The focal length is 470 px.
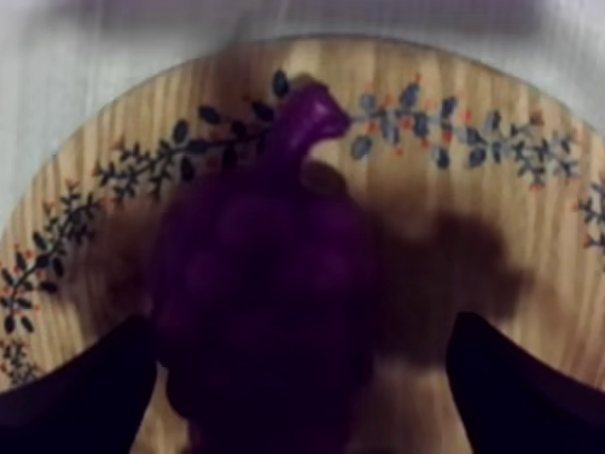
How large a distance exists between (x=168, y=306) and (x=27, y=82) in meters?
0.10

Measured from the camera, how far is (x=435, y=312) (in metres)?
0.15

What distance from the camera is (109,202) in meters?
0.14

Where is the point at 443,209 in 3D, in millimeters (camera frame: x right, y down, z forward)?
(42, -5, 136)

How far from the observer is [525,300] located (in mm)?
141

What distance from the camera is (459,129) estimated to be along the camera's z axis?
0.13 metres

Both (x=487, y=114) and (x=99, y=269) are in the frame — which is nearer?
(x=487, y=114)

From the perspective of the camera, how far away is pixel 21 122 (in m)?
0.15

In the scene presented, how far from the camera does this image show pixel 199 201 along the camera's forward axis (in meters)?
0.11

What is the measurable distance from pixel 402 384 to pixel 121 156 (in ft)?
0.40

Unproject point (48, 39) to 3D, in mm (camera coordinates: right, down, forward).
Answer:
(-91, -66, 140)

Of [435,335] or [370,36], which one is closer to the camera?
[370,36]

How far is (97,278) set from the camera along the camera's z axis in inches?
6.04

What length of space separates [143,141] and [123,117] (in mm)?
10

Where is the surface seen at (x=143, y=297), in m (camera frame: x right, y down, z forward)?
(-0.055, 0.024, 0.154)

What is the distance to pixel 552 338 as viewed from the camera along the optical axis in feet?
0.47

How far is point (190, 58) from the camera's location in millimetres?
138

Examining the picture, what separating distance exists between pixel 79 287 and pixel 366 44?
12.7cm

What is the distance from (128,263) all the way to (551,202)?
0.453ft

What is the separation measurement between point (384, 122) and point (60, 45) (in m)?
0.11

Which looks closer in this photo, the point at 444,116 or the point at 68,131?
the point at 444,116
